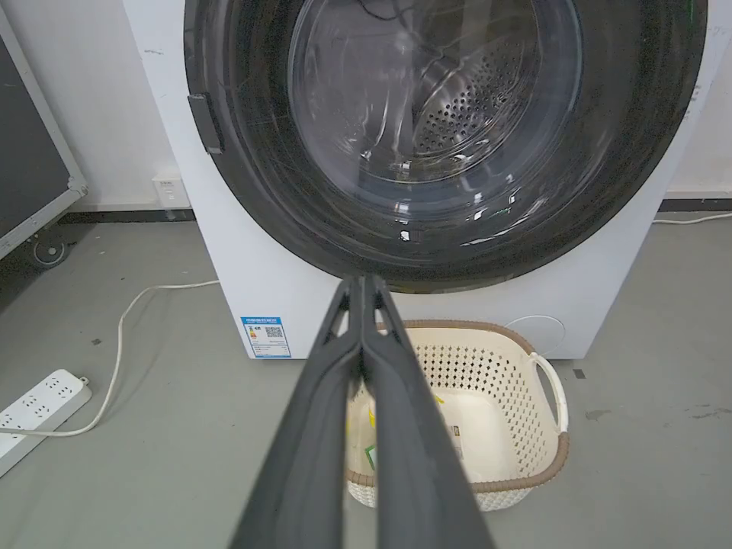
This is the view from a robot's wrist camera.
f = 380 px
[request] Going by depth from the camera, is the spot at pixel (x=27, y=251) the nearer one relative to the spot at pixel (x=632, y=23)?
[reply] No
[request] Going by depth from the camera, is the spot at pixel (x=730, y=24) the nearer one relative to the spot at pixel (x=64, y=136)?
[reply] Yes
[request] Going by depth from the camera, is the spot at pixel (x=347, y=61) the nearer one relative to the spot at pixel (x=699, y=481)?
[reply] Yes
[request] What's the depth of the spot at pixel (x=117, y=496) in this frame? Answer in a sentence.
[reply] In this image, the depth of the spot at pixel (x=117, y=496) is roughly 56.1 cm.
